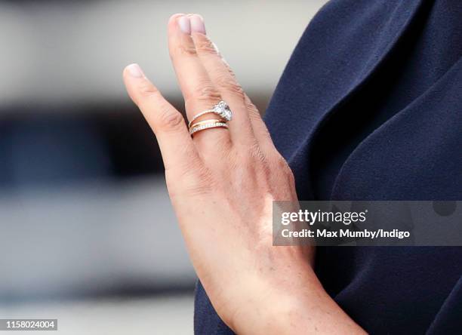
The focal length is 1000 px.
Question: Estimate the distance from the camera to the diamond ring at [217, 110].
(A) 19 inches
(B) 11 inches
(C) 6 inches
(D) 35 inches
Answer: A

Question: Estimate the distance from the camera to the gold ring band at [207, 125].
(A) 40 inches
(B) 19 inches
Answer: B

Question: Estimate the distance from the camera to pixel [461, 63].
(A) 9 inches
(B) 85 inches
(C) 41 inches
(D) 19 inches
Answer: D

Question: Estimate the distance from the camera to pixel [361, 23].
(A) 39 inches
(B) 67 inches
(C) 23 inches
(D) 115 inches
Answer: C

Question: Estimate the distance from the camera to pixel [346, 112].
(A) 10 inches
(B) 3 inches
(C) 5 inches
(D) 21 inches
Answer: D

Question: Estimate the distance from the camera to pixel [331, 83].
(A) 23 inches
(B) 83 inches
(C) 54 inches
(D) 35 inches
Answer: A

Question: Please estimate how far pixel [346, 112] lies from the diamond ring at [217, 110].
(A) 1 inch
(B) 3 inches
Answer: B

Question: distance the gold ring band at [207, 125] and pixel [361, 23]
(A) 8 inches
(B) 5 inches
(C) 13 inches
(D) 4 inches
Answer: B

